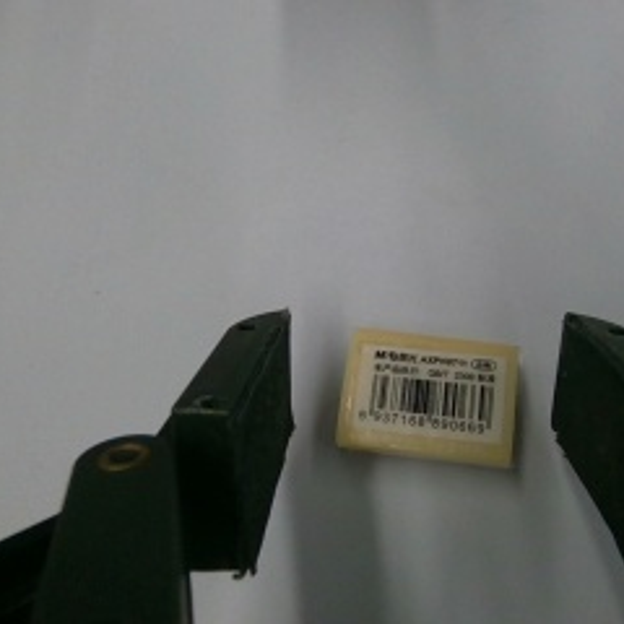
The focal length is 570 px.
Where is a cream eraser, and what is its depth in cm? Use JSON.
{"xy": [427, 386], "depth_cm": 10.5}
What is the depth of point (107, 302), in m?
0.130
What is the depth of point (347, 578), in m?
0.108
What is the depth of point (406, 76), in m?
0.145
